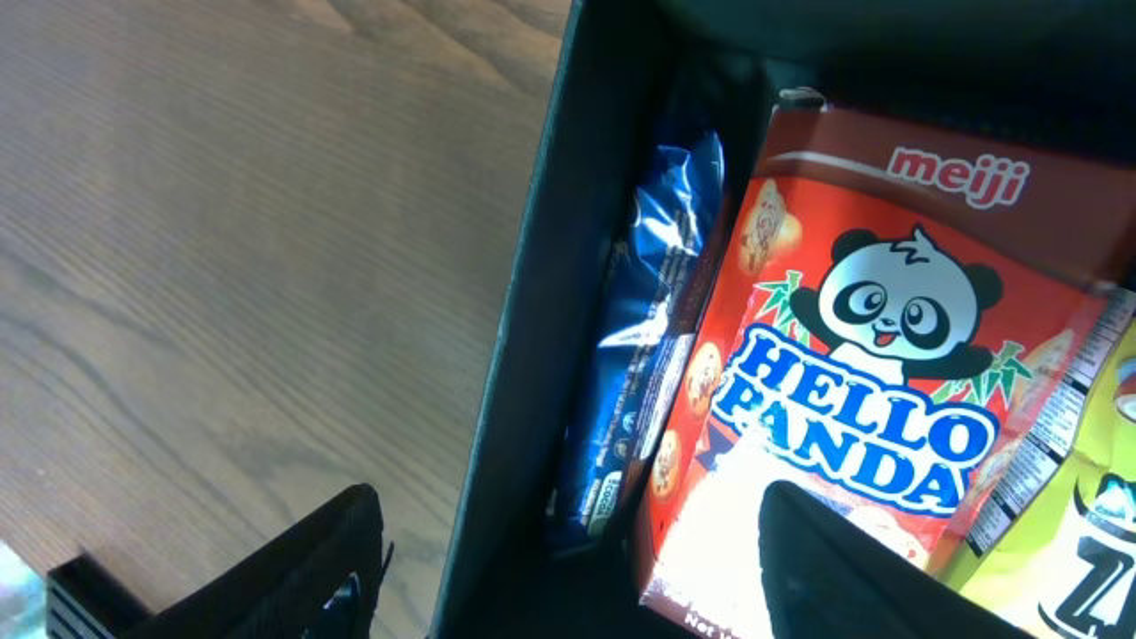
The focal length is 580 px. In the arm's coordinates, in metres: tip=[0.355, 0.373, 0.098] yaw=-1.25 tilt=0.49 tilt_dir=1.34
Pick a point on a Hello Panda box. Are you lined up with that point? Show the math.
Hello Panda box: at (906, 309)
Going straight down, the gripper lands at: (673, 400)
Offset right in the picture: about 0.052 m
Offset up in the picture: about 0.032 m
Picture right, in the arm's axes = (cos(yaw), sin(yaw)) = (cos(-1.25), sin(-1.25)) = (0.315, -0.949)
Picture up, in the arm's axes = (-sin(yaw), cos(yaw)) = (0.949, 0.315)
Move = offset right * picture right + offset up * picture up = 0.052 * (0.315, -0.949) + 0.032 * (0.949, 0.315) = (0.047, -0.039) m
Goal = tip + move = (0.355, 0.373) + (0.047, -0.039) = (0.402, 0.334) m
Length of the move = sqrt(0.047^2 + (-0.039)^2) = 0.061 m
Lined up (within 0.02 m)? 0.061 >= 0.02, so no
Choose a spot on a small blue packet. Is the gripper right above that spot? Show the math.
Small blue packet: at (661, 254)
Going straight down, the gripper lands at: (673, 400)
Offset right in the picture: about -0.005 m
Offset up in the picture: about 0.041 m
Picture right, in the arm's axes = (cos(yaw), sin(yaw)) = (cos(-1.25), sin(-1.25)) = (0.315, -0.949)
Picture up, in the arm's axes = (-sin(yaw), cos(yaw)) = (0.949, 0.315)
Move = offset right * picture right + offset up * picture up = -0.005 * (0.315, -0.949) + 0.041 * (0.949, 0.315) = (0.037, 0.018) m
Goal = tip + move = (0.355, 0.373) + (0.037, 0.018) = (0.392, 0.391) m
Length of the move = sqrt(0.037^2 + 0.018^2) = 0.041 m
Lined up (within 0.02 m)? 0.041 >= 0.02, so no
